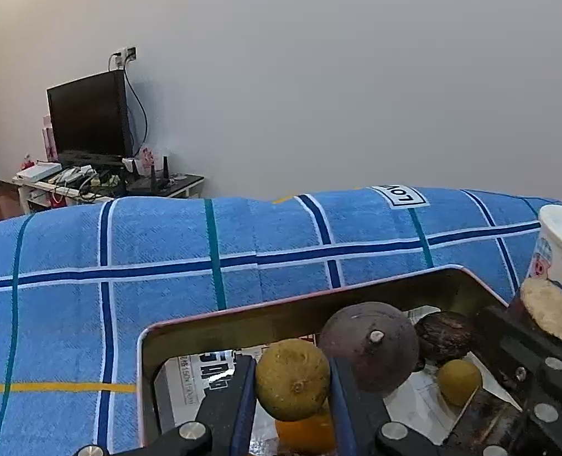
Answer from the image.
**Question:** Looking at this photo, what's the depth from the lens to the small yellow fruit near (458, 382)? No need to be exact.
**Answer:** 15 centimetres.

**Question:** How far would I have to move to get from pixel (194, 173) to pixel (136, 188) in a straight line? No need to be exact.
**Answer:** 30 centimetres.

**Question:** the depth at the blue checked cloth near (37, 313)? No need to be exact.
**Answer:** 19 centimetres.

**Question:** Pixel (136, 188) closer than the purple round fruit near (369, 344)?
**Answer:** No.

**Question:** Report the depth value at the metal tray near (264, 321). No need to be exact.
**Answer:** 17 centimetres.

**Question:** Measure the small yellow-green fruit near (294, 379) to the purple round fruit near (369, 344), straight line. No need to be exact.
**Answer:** 6 centimetres.

